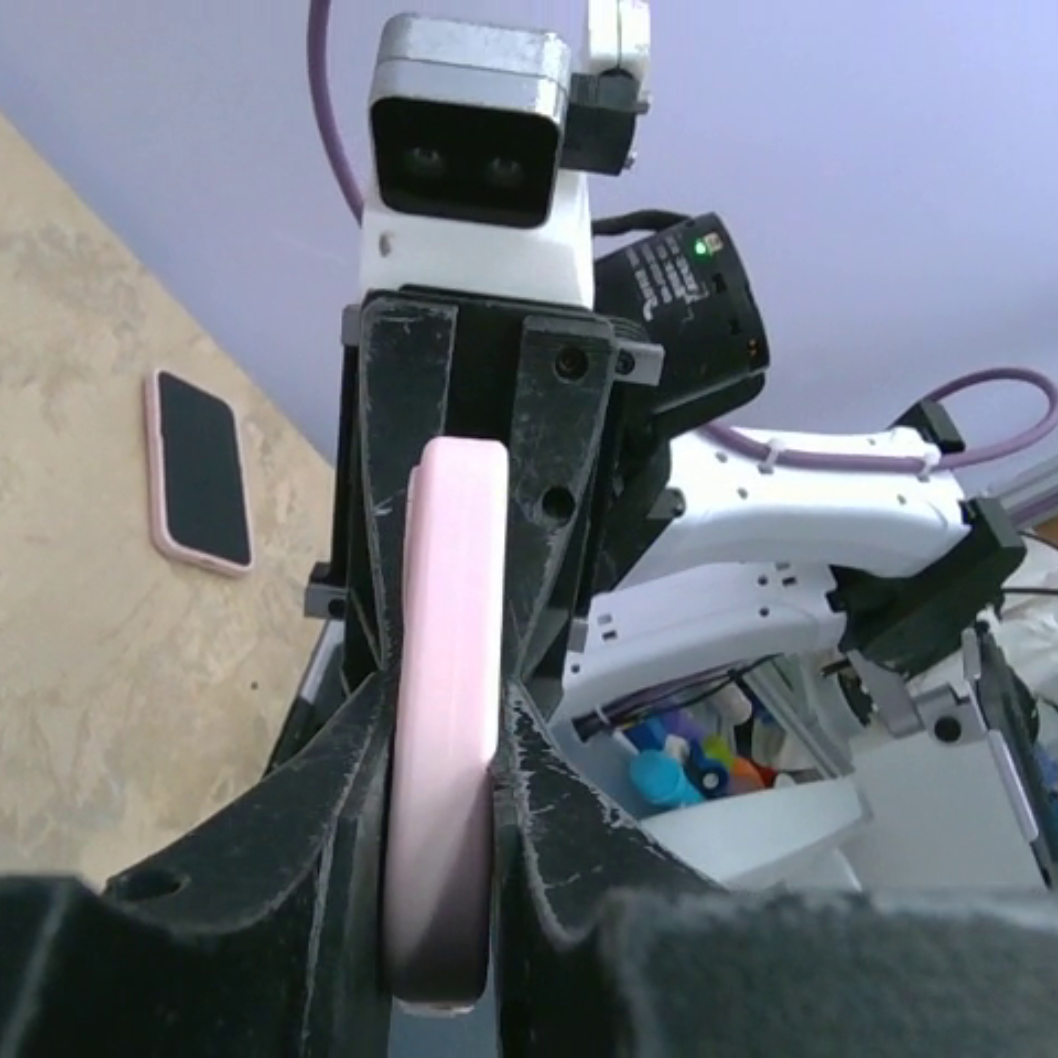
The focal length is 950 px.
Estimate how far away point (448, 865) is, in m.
0.105
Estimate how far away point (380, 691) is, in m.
0.131
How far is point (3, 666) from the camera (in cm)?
46.7
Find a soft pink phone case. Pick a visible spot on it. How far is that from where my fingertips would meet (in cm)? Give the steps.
Where the fingertips would meet: at (446, 693), depth ≈ 14.8 cm
Soft pink phone case: at (439, 825), depth ≈ 10.6 cm
Forward = object depth - fingertip depth = 10.6 - 14.8 = -4.2 cm
Right of the fingertips ≈ 0.1 cm
Down from the fingertips ≈ 0.8 cm
Total distance = √(forward² + right² + down²) = √((-4.2)² + 0.1² + 0.8²) = 4.3 cm
